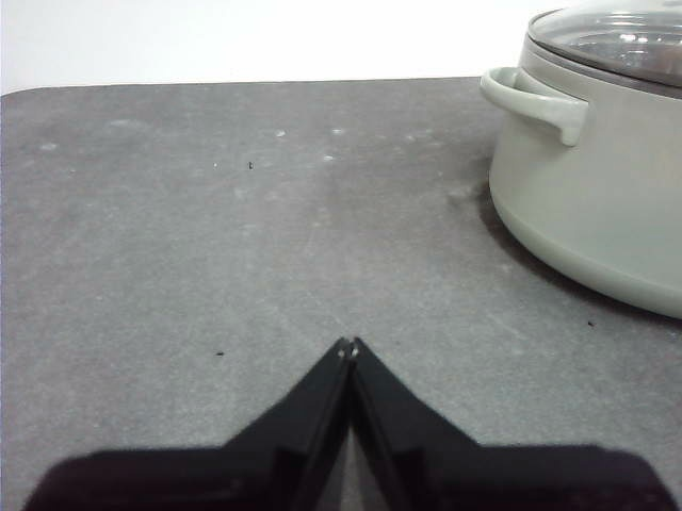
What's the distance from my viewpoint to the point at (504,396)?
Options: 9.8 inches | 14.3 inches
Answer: 9.8 inches
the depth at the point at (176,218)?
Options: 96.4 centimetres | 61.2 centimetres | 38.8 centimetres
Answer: 38.8 centimetres
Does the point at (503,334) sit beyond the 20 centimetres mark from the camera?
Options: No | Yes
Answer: Yes
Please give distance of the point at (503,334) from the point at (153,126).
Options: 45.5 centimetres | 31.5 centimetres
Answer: 45.5 centimetres
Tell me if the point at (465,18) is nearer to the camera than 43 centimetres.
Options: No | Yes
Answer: No
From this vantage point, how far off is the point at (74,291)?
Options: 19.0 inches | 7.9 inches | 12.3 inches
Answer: 12.3 inches
